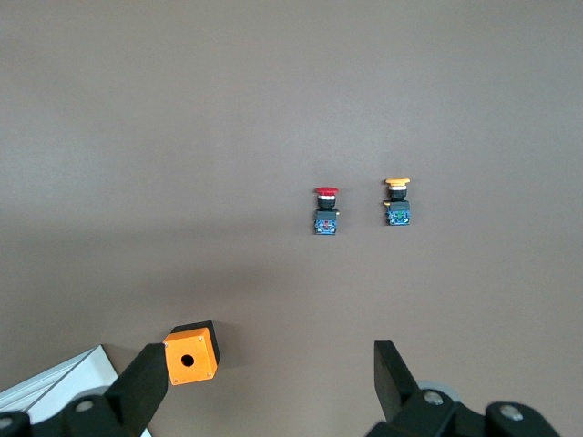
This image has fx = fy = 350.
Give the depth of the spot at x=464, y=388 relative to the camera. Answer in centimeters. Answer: 64.6cm
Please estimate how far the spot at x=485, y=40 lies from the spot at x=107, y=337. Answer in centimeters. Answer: 82.8cm
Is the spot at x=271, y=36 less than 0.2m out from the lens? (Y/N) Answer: N
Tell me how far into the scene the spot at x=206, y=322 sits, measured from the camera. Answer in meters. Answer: 0.630m
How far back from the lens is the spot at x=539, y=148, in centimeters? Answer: 59.1cm
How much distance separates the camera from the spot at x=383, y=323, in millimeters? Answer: 632mm
